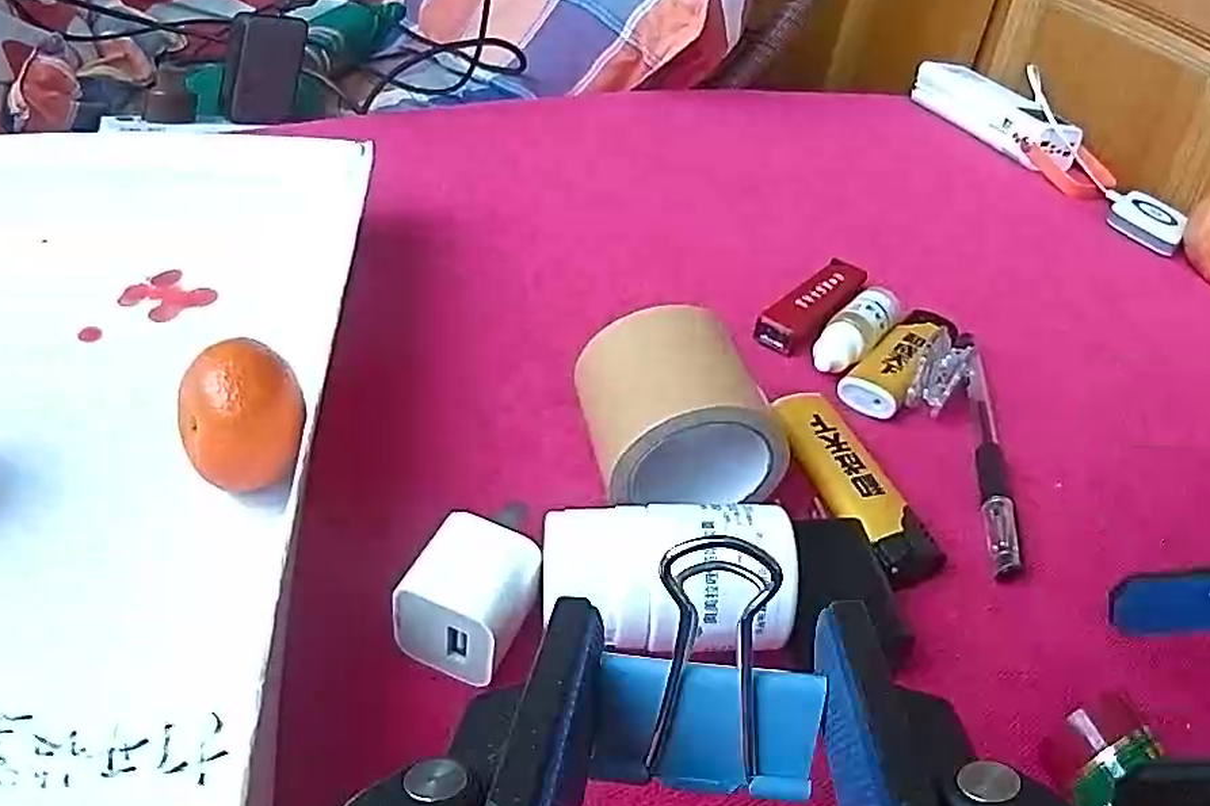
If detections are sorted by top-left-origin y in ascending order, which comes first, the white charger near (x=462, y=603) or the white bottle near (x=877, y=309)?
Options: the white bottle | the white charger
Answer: the white bottle
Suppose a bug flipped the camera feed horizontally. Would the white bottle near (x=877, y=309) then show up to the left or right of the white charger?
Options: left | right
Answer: left
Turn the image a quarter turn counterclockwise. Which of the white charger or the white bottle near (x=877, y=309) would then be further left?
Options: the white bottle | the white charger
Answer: the white bottle
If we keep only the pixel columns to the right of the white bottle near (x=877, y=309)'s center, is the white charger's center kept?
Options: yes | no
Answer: no
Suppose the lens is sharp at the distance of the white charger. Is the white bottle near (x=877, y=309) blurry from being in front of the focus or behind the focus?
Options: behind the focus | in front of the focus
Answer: behind the focus
